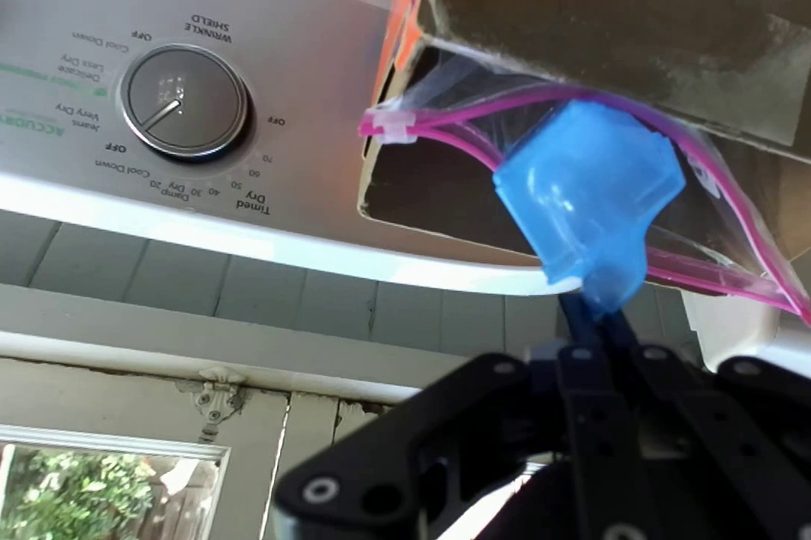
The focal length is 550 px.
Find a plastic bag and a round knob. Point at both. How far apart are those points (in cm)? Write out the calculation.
Plastic bag: at (474, 107), depth ≈ 19.5 cm
Round knob: at (183, 91), depth ≈ 32.7 cm
Difference across the image ≈ 18.1 cm
Depth difference = 32.7 − 19.5 = 13.2 cm
Total distance = √(difference across the image² + depth difference²) = √(18.1² + 13.2²) = 22.4 cm
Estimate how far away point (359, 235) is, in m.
0.38
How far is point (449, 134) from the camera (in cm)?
19.9
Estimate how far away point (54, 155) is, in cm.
32.5
